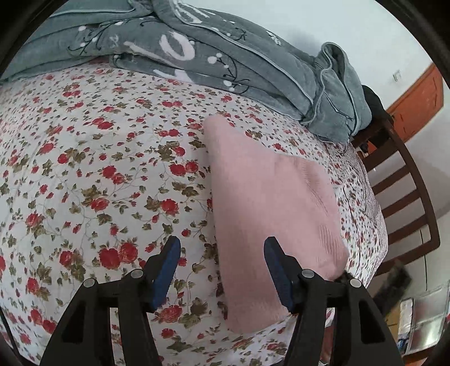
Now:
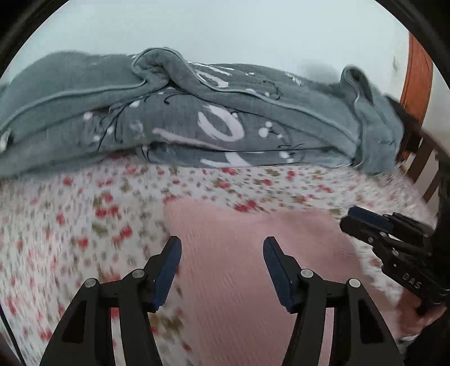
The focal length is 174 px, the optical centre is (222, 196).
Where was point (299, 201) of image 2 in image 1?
[224, 115]
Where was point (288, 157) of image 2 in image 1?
[231, 86]
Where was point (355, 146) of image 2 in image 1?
[308, 104]
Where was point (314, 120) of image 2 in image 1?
[264, 64]
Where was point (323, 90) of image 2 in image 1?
[300, 56]
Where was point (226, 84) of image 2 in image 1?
[200, 22]
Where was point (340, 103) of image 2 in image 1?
[307, 66]
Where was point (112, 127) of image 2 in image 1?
[96, 37]
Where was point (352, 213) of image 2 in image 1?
moved
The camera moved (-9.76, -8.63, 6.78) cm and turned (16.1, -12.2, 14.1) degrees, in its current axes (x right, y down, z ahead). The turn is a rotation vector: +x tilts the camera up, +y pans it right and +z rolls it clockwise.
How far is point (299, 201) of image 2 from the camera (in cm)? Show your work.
In image 1: (224, 115)
Lens distortion: too large to triangulate
Depth ~ 30.6 cm
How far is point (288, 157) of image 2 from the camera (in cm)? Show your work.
In image 1: (231, 86)
Lens distortion: too large to triangulate
Depth ~ 37.6 cm
